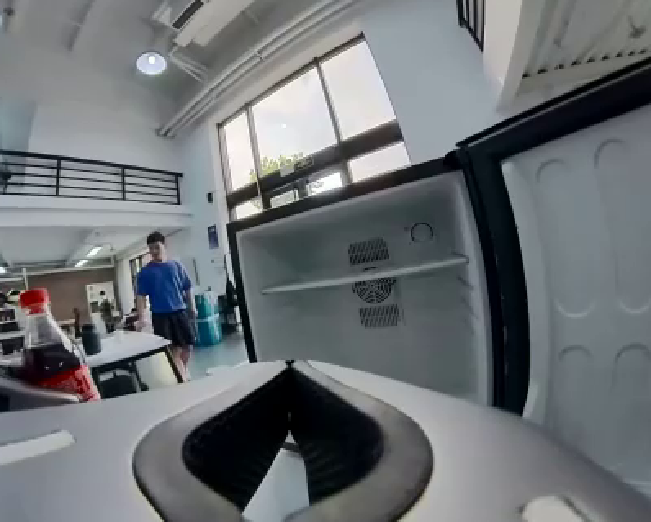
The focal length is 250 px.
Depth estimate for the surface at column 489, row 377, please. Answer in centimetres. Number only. 28.4
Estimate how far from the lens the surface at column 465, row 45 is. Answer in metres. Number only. 2.240
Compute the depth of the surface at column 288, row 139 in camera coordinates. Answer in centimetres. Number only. 389.5
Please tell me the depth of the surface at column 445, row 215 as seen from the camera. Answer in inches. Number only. 18.5
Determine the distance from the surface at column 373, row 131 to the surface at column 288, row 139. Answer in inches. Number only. 58.4
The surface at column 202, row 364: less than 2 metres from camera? no
